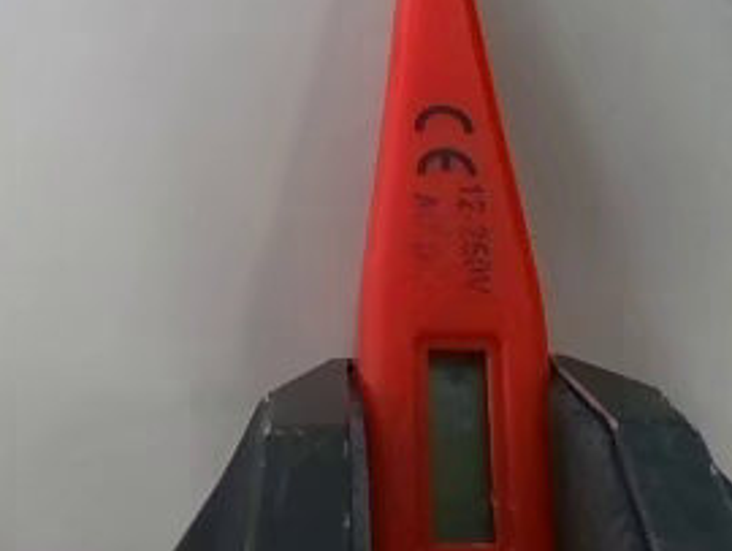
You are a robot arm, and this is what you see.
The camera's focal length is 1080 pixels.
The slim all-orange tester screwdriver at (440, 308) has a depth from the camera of 89 millimeters.
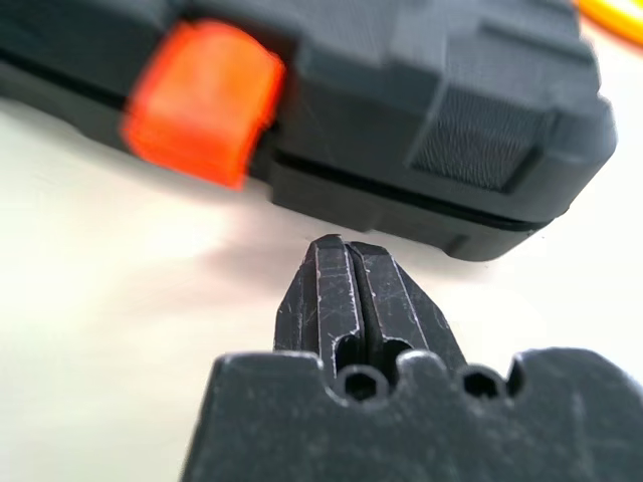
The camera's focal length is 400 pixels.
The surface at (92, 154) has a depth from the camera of 153 millimeters.
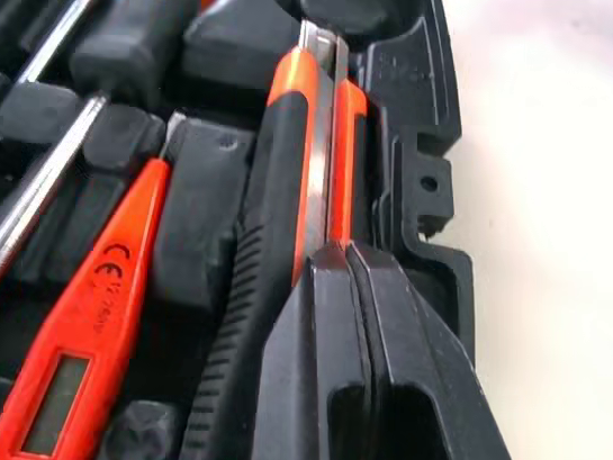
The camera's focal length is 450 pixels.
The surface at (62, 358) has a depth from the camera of 84 millimeters.
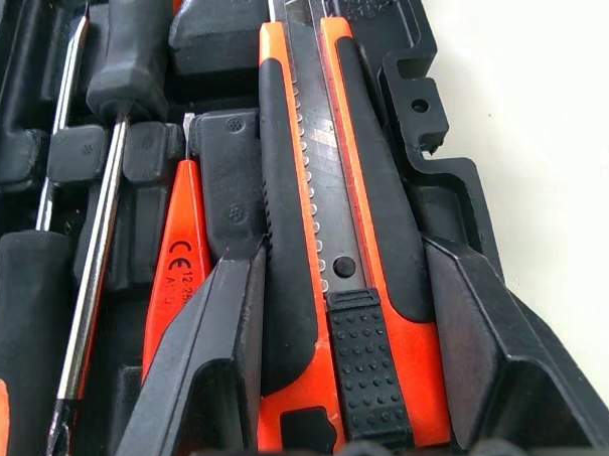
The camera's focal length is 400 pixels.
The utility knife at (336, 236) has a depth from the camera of 103 millimeters.
